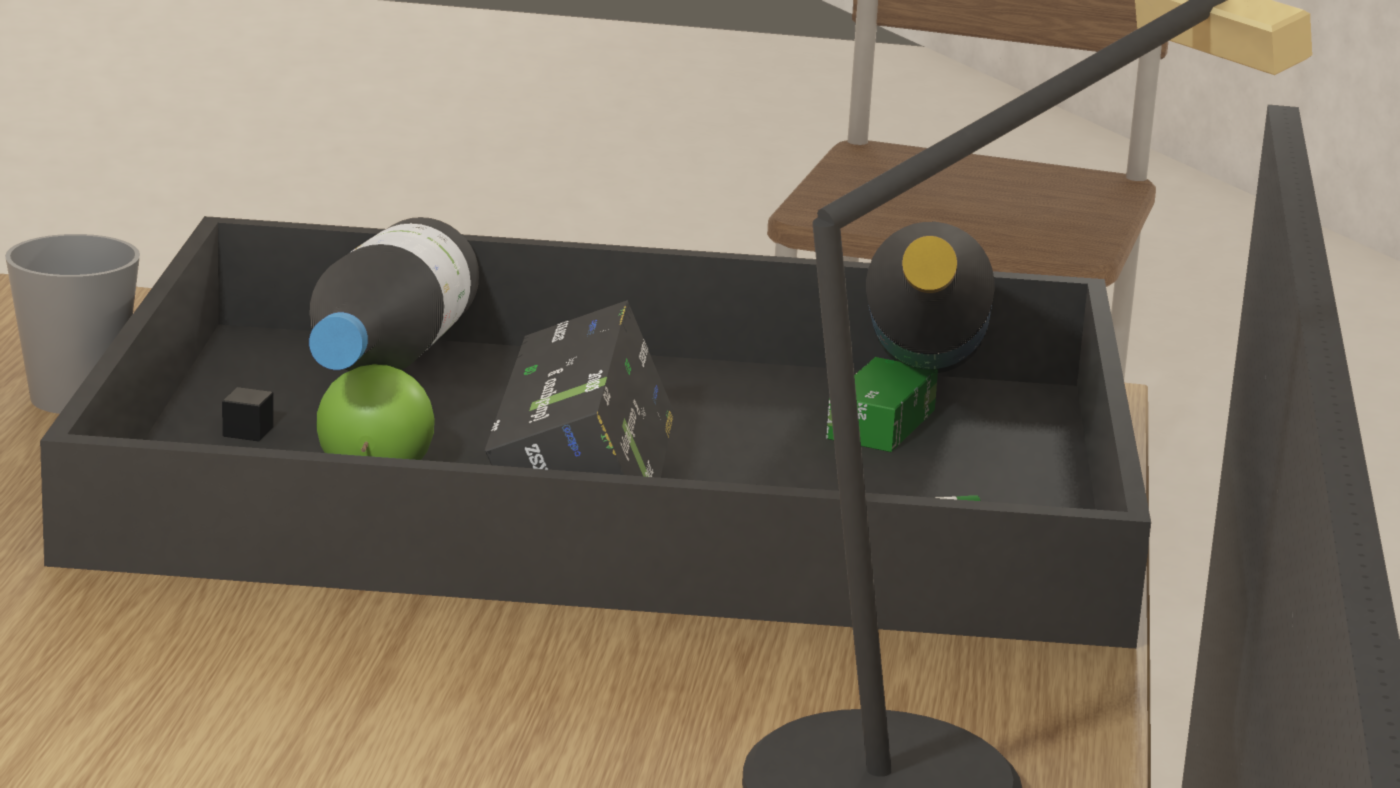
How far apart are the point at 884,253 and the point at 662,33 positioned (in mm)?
4645

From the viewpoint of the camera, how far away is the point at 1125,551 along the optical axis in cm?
157.4

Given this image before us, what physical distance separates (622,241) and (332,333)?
10.998ft

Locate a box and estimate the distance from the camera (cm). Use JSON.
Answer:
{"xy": [584, 400], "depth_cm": 163.1}

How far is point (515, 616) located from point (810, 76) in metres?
4.54

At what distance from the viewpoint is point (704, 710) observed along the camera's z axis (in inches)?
59.11

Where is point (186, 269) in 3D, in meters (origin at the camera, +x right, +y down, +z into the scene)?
(-0.326, -0.079, 1.869)

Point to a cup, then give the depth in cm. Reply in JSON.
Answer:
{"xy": [69, 307], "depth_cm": 179.1}

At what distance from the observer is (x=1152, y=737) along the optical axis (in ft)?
11.18

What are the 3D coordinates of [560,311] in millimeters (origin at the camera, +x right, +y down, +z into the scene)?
(-93, -55, 1960)

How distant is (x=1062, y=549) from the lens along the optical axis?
1576mm

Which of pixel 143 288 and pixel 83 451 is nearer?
pixel 83 451

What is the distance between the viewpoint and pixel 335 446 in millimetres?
1717

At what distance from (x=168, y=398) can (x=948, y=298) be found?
504 millimetres

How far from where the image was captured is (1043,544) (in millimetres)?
1576

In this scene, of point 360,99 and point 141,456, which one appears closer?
point 141,456

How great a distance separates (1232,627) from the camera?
1.76 metres

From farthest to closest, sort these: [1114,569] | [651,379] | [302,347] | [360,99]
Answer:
[360,99] → [302,347] → [651,379] → [1114,569]

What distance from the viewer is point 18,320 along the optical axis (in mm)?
1814
